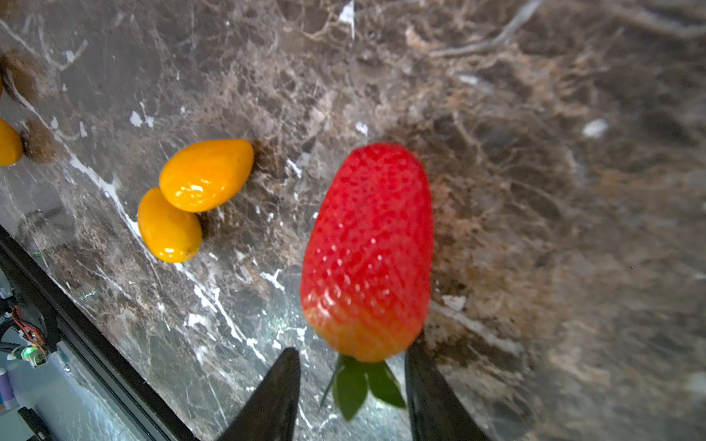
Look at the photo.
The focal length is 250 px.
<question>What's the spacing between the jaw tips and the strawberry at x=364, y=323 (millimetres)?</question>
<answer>40</answer>
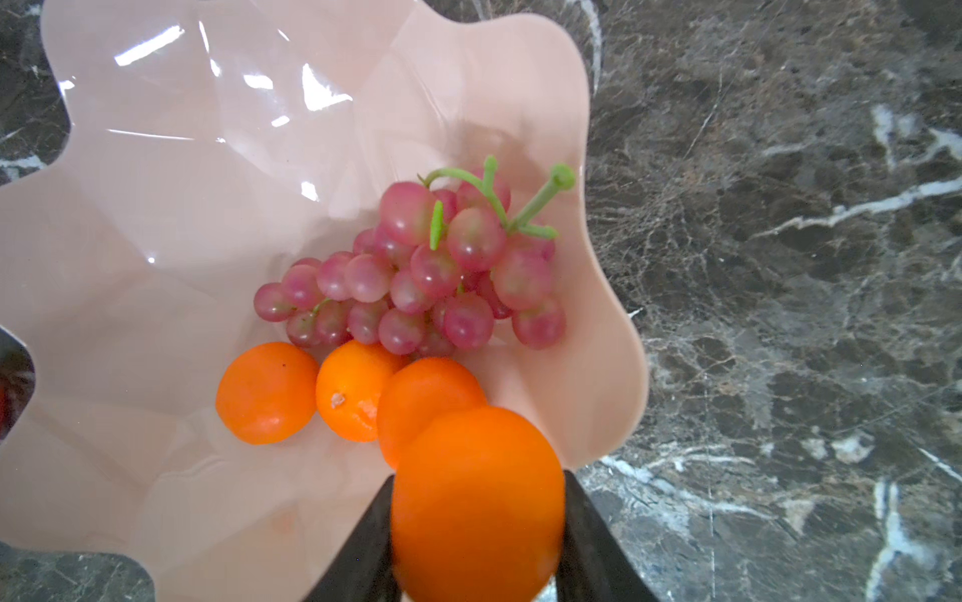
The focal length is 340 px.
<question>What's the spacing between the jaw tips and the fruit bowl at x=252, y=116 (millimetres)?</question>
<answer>173</answer>
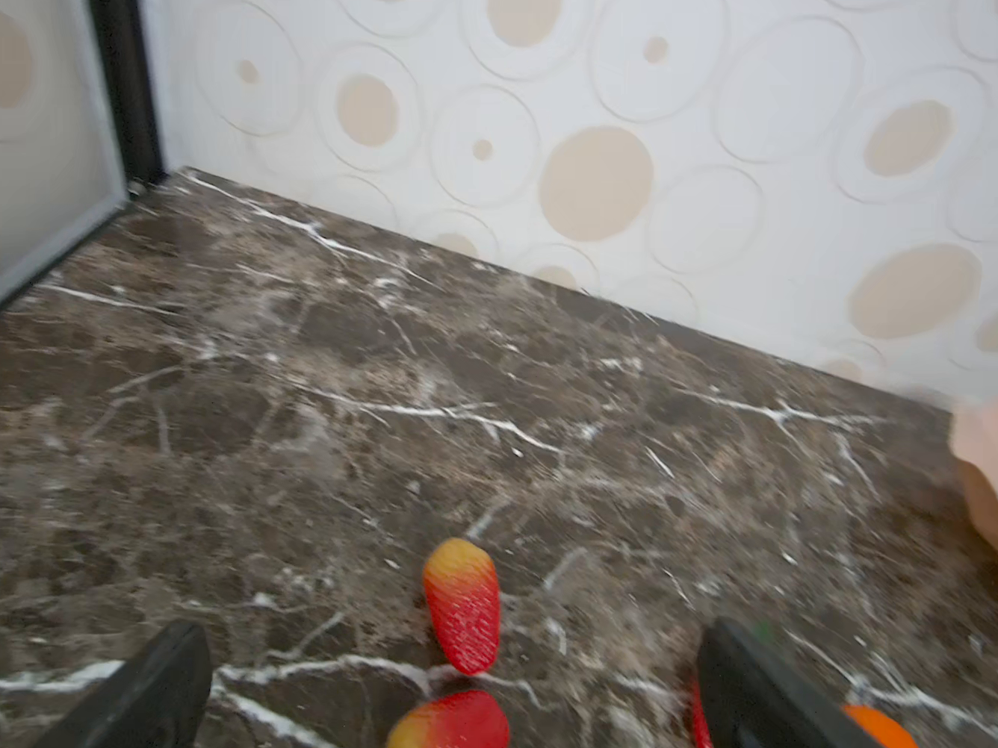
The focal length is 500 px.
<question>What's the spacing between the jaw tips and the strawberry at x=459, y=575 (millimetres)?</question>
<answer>174</answer>
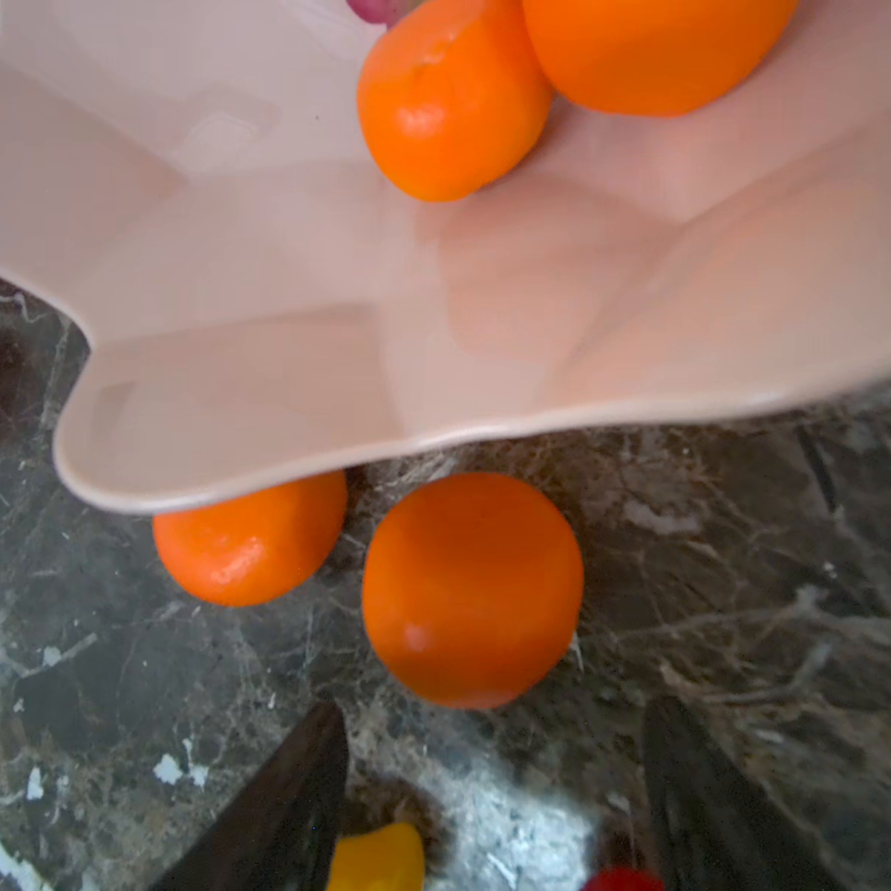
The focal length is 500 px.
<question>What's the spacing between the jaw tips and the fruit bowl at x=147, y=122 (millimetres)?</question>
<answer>160</answer>
